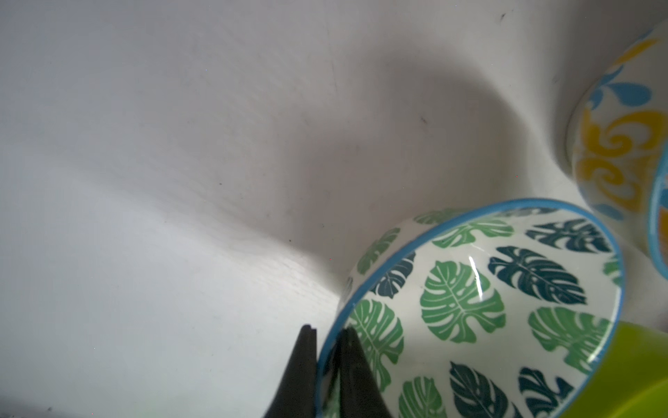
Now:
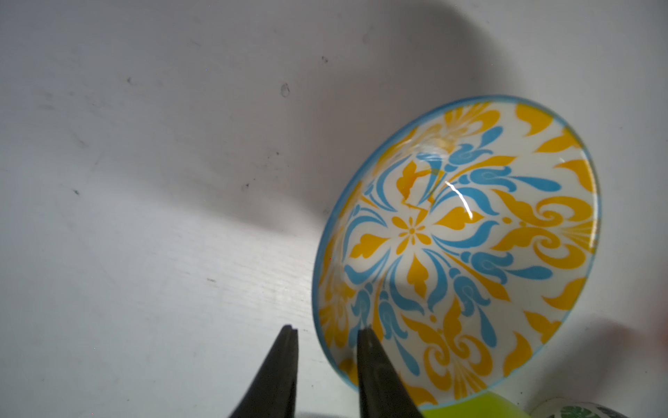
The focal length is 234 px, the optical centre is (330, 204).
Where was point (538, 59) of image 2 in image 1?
out of view
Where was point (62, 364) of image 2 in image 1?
[252, 169]
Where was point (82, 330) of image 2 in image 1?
[289, 131]
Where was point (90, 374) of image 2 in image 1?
[272, 192]
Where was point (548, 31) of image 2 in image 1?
out of view
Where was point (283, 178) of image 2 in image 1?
[548, 15]
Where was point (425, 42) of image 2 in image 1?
out of view
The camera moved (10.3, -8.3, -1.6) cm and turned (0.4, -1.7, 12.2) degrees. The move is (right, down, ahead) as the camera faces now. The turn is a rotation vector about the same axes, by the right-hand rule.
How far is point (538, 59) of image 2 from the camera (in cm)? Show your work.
In image 1: out of view, so can't triangulate
Estimated depth ≈ 12.3 cm
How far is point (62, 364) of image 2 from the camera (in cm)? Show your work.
In image 1: (252, 169)
Lens distortion: small, but non-square pixels can throw off triangulation
Estimated depth ≈ 11.9 cm
